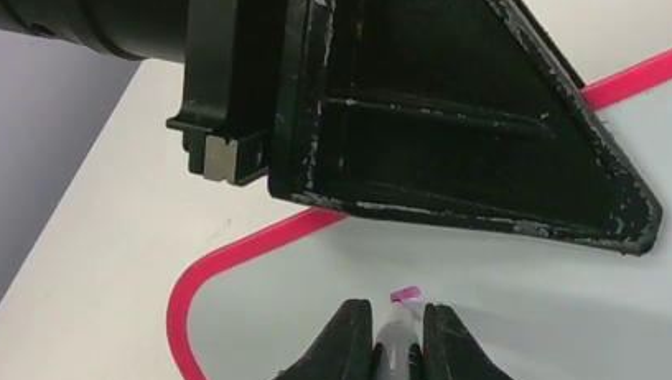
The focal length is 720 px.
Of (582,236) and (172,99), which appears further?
(172,99)

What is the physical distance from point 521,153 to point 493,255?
2.9 centimetres

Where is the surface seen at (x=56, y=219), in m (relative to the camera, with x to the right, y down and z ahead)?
(-0.228, 0.025, 0.613)

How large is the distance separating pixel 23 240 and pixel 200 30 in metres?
0.577

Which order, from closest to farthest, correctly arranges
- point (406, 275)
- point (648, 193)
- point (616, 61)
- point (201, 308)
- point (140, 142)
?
point (648, 193)
point (406, 275)
point (201, 308)
point (616, 61)
point (140, 142)

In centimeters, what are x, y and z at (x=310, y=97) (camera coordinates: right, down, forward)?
(-0.5, -1.9, 14.9)

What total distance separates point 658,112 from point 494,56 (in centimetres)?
4.0

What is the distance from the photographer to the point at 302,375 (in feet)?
0.328

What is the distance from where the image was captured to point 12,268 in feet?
2.156

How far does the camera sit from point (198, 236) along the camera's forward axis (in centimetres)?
50.8

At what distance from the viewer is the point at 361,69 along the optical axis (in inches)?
6.16

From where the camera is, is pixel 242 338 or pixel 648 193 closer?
pixel 648 193

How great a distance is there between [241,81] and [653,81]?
89 mm

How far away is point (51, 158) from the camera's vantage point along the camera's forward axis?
25.79 inches

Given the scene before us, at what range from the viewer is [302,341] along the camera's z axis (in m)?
0.189

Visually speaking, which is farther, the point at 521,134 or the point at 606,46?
the point at 606,46

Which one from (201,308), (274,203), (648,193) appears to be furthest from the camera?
(274,203)

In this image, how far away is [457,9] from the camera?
149mm

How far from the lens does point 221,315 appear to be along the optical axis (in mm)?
198

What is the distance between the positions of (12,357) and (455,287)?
494mm

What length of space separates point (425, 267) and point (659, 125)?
64mm

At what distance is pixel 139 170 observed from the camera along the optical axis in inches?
22.72

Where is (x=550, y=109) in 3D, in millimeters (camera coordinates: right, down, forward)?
(46, -17, 151)
